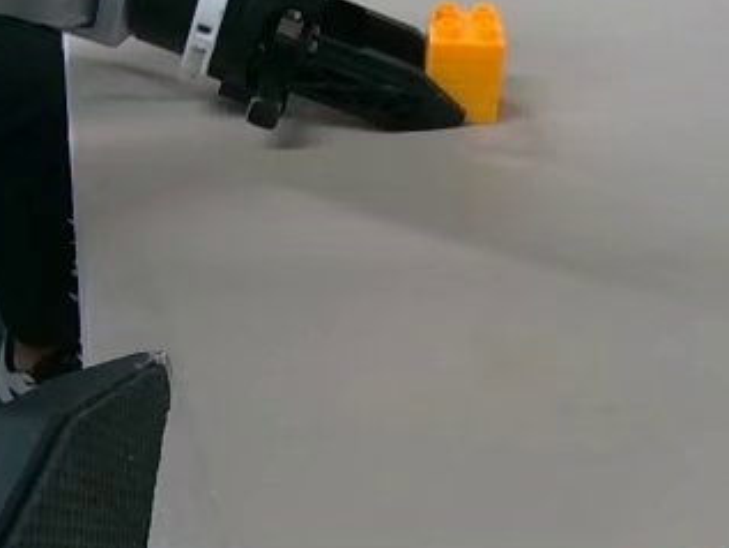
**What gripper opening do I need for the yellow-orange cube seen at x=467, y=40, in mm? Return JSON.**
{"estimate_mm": 32}

